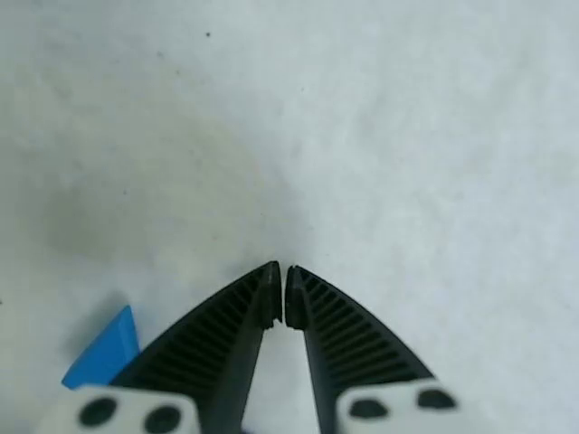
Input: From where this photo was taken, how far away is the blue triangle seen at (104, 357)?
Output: 12.5 centimeters
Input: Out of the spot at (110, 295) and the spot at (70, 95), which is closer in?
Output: the spot at (70, 95)
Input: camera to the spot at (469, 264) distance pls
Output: 11.8 centimeters
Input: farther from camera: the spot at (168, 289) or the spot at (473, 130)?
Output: the spot at (168, 289)
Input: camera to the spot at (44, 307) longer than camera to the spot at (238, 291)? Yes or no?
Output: yes
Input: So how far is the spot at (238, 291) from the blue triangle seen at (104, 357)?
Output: 5.2 centimeters
